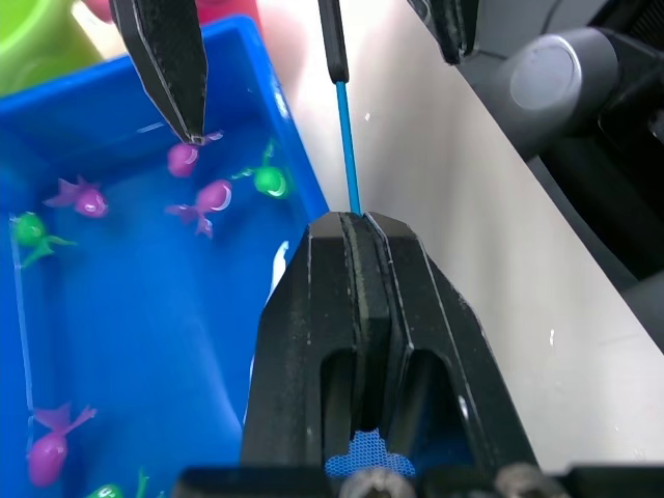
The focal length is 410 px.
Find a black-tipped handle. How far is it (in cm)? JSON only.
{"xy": [337, 46], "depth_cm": 9.0}
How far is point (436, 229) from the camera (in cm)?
24.9
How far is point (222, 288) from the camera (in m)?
0.231
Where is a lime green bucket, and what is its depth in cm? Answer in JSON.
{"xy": [31, 23], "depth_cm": 22.8}
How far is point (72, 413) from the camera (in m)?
0.206
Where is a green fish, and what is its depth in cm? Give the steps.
Position in the image: (28, 228)
Edge pixels: (29, 213), (48, 255)
Span in pixels = sqrt((48 - 29)^2 + (255 - 213)^2) = 46 px
Actual span ≈ 2.6 cm
Distance from the camera = focal length * actual span / span in pixels = 410 * 2.6 / 46 = 23.2 cm
